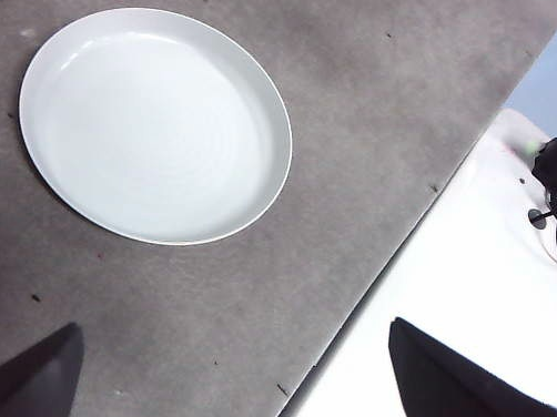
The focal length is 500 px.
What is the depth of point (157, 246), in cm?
32.6
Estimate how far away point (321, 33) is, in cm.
45.6
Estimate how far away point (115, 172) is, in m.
0.333
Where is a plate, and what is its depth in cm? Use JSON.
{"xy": [154, 123], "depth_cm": 35.8}
